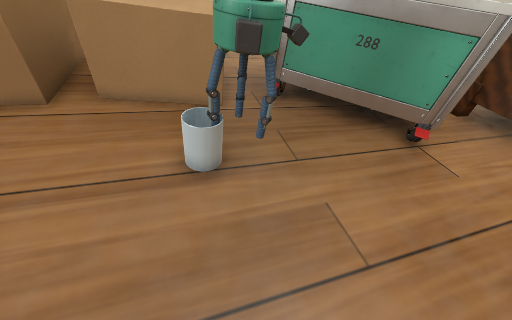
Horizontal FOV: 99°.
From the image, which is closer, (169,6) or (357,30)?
(169,6)

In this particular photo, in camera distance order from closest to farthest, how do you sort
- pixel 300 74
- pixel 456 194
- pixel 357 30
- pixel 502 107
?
pixel 456 194
pixel 357 30
pixel 300 74
pixel 502 107

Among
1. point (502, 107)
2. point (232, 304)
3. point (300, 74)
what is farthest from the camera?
point (502, 107)

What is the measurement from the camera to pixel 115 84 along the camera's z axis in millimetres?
560

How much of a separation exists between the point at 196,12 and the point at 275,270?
0.531 meters

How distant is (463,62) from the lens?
472mm

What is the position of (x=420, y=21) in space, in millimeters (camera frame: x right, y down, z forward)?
(350, -294, 467)

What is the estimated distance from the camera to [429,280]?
31.5cm

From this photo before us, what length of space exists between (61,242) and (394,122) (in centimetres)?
83.9

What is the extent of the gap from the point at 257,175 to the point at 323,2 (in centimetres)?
44.7

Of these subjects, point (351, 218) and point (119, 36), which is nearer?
point (351, 218)

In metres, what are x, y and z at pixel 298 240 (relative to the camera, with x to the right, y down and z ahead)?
(0.065, 0.123, 0.336)

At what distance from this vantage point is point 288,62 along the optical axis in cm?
64.2

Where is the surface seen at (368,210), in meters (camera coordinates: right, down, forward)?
(0.205, 0.092, 0.401)

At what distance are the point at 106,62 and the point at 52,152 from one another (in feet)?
0.815

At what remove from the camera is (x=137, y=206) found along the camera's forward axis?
345 mm

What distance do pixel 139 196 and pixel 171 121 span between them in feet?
0.777

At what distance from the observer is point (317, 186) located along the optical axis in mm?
432

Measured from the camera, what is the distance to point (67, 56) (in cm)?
64.8

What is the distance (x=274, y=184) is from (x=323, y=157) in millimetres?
157

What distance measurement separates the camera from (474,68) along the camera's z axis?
0.468m

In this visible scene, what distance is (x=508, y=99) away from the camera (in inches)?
26.73

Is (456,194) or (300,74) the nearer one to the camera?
(456,194)
